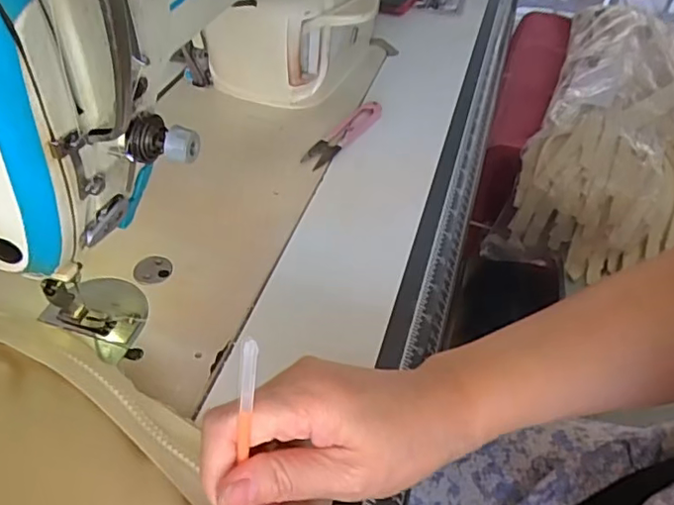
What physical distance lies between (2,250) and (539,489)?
38.5 centimetres

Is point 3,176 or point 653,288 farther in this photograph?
point 653,288

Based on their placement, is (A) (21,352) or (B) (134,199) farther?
(B) (134,199)

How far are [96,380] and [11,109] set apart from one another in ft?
0.453

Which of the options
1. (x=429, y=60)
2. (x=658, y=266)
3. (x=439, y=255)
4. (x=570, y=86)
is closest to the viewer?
(x=658, y=266)

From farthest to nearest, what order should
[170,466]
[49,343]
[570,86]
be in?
[570,86] > [49,343] > [170,466]

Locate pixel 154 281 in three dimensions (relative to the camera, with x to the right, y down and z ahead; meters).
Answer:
(-0.118, 0.019, 0.377)

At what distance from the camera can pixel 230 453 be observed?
24.2 cm

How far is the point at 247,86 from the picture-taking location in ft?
1.722

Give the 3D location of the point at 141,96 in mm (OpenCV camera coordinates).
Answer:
(-95, -76, 277)

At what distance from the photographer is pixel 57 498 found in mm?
237

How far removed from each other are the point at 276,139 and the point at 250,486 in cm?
31.0

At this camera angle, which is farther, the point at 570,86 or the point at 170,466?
the point at 570,86

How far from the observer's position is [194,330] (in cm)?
35.3

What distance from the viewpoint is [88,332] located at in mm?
348

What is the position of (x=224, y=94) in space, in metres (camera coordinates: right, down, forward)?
(-0.106, -0.148, 0.538)

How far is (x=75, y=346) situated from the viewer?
0.310 meters

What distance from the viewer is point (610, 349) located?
304 millimetres

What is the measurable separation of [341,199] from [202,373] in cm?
16.6

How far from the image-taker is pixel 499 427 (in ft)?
0.935

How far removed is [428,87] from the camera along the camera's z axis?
0.570 meters

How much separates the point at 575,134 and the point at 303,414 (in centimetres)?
64.2

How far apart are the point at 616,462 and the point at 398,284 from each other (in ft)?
0.693
